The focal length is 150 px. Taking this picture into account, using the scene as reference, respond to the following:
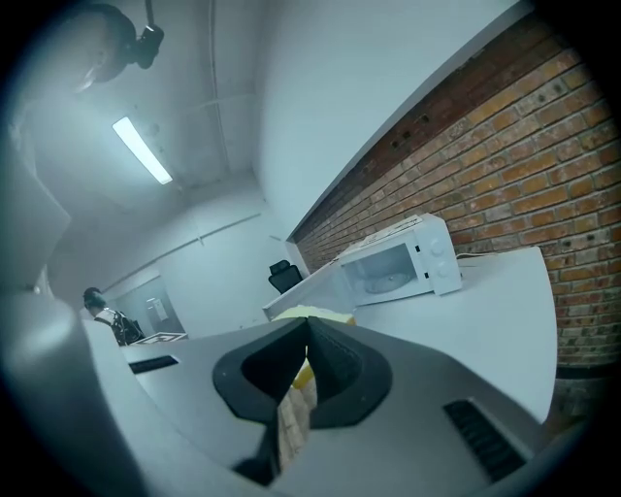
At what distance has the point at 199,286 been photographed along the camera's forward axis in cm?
217.5

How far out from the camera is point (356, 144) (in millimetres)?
626

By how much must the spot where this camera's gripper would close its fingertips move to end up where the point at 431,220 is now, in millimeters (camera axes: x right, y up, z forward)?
(403, 139, 297)

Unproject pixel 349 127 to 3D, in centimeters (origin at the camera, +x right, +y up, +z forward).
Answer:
(19.3, 59.8, 60.7)

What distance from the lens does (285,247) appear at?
271.6 centimetres

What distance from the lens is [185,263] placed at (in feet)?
7.05

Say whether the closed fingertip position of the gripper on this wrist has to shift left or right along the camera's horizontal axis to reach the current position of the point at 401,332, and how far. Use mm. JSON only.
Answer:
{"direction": "right", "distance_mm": 275}

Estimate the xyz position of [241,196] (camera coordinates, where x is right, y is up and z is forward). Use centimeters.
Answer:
(-137.1, 98.2, 263.0)

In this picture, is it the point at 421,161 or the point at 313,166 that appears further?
the point at 313,166

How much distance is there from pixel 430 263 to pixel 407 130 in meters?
0.59

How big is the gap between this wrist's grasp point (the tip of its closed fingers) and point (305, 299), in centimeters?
38.1

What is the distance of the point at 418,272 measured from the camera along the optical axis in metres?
0.45

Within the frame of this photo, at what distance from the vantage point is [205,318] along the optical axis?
212.2 centimetres

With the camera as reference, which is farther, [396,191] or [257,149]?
[257,149]

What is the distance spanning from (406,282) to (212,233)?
113.95 inches

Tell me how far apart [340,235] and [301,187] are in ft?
1.89

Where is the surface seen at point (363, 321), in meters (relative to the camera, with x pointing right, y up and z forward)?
(0.201, -0.290, 0.515)

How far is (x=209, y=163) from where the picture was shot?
2.08 metres

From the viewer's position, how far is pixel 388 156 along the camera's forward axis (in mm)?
644

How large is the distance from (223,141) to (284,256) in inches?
86.84

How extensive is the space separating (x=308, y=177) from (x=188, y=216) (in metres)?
2.54

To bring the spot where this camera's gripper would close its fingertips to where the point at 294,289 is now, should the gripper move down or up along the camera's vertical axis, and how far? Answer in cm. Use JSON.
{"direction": "down", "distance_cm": 8.1}

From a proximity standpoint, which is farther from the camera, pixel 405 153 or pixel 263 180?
pixel 263 180

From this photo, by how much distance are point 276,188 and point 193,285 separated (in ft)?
7.20

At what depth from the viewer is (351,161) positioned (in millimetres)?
736

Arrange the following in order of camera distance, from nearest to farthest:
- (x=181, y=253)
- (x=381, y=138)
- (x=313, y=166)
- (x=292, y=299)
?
(x=292, y=299), (x=381, y=138), (x=313, y=166), (x=181, y=253)

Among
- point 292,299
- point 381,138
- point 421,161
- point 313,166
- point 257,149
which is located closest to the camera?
point 292,299
